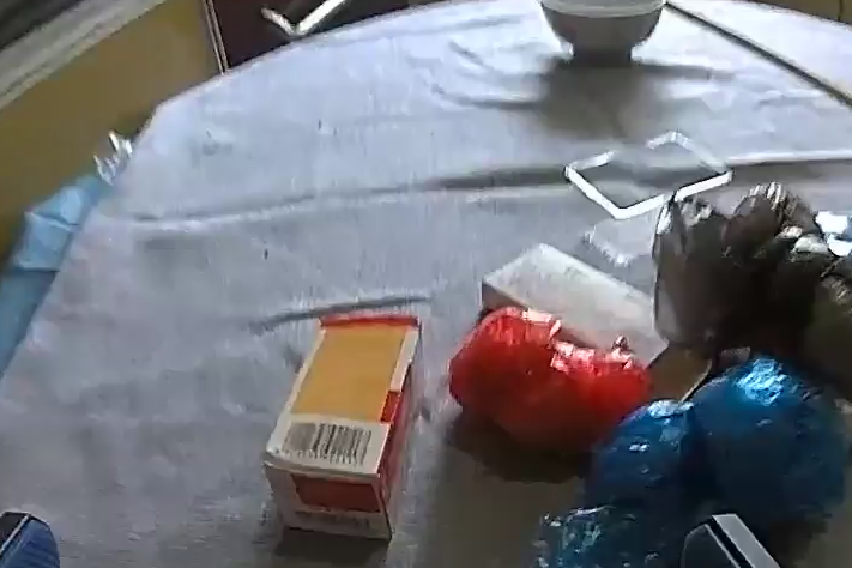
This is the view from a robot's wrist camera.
1. For a two-finger grasp, how wide is the orange-white box at (x=343, y=429)? [centimeters]
That'd be about 4.9 cm.
2. Okay, and how long is the orange-white box at (x=343, y=429)? [centimeters]
9.1 cm, roughly.
3. How far is the white bowl at (x=596, y=13) away from the orange-white box at (x=343, y=429)? [centimeters]
About 45.3 cm apart.
